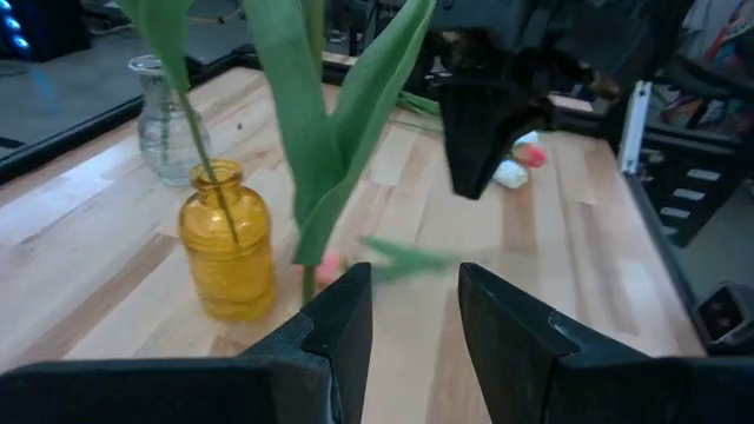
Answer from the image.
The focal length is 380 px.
Query: A helper must lay a rope straight from the camera to one object. Which requires the shortest rope, the leaf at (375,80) or the yellow vase?
A) the yellow vase
B) the leaf
Result: B
Query: Seen from the camera, is the motion right or left when the hand shifts sideways from where the yellow vase is to where the leaf is?
A) left
B) right
Result: B
Query: To check whether a tray fits between them, you run a ruler from the leaf toward the yellow vase. Which way in the picture does it point, right or left?
A) left
B) right
Result: A
